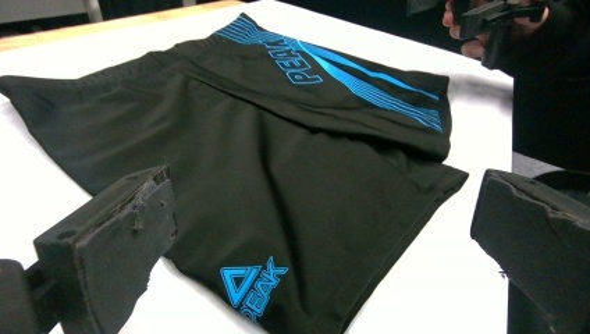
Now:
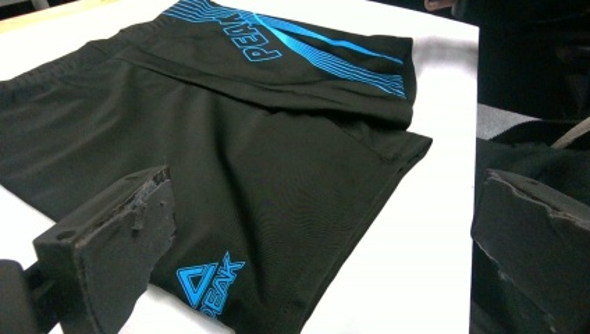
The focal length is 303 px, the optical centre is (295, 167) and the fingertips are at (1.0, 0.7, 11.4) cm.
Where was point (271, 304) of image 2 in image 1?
[310, 312]
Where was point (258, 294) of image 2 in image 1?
[298, 301]
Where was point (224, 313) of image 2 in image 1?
[265, 316]
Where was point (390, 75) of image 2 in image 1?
[427, 110]
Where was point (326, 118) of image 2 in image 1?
[364, 143]
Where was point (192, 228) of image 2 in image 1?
[237, 231]
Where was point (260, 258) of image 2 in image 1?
[301, 266]
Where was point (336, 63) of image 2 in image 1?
[374, 92]
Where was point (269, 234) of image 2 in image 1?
[309, 245]
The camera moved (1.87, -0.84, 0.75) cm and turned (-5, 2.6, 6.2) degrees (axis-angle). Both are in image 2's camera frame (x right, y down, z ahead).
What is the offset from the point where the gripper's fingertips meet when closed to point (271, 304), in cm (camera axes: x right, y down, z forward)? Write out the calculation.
Match in image 1: (310, 312)
Lens distortion: small
Without the rotation = (310, 312) rotated by (5, -2.6, -6.2) degrees = (310, 279)
Disparity in x = 310 - 271 = 39 px
Pixels from centre = 310 - 295 = 15 px
Depth = (focal length × move right - pixels from centre × move ahead) / disparity = (303 × 1.87 - 15 × 0.75) / 39 = (566.61 - 11.25) / 39 = 555.36 / 39 = 14.2 cm
Right of the camera = (x - centre x) × depth / focal length = (271 - 295) × 14.2 / 303 = -1.1 cm
Down from the camera = (y - centre y) × depth / focal length = (304 - 167) × 14.2 / 303 = 6.4 cm
Offset = (right, down, depth) - fingertips = (-1.1, 6.4, 14.2) - (1.0, 0.7, 11.4) = (-2.1, 5.7, 2.8) cm
Between the fingers? no
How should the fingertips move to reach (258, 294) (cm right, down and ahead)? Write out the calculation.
Match in image 1: (298, 301)
Lens distortion: small
Without the rotation = (298, 301) rotated by (5, -2.6, -6.2) degrees = (297, 270)
Disparity in x = 297 - 258 = 39 px
Pixels from centre = 297 - 295 = 2 px
Depth = (focal length × move right - pixels from centre × move ahead) / disparity = (303 × 1.87 - 2 × 0.75) / 39 = (566.61 - 1.5) / 39 = 565.11 / 39 = 14.5 cm
Right of the camera = (x - centre x) × depth / focal length = (258 - 295) × 14.5 / 303 = -1.8 cm
Down from the camera = (y - centre y) × depth / focal length = (294 - 167) × 14.5 / 303 = 6.1 cm
Offset = (right, down, depth) - fingertips = (-1.8, 6.1, 14.5) - (1.0, 0.7, 11.4) = (-2.8, 5.4, 3.1) cm
Between the fingers? no
